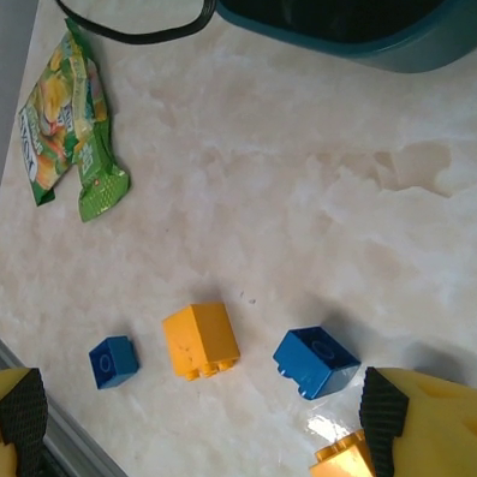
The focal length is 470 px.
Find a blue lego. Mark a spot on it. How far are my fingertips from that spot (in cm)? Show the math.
Where the fingertips would meet: pixel (205, 391), depth ≈ 9.3 cm
Blue lego: pixel (310, 358), depth ≈ 24.0 cm
Forward = object depth - fingertip depth = 24.0 - 9.3 = 14.7 cm
Right of the fingertips ≈ 5.5 cm
Down from the fingertips ≈ 3.9 cm
Distance = sqrt(forward^2 + right^2 + down^2) = sqrt(14.7^2 + 5.5^2 + 3.9^2) = 16.2 cm
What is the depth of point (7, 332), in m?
0.55
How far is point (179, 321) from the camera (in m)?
0.31
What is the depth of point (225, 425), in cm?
31.3
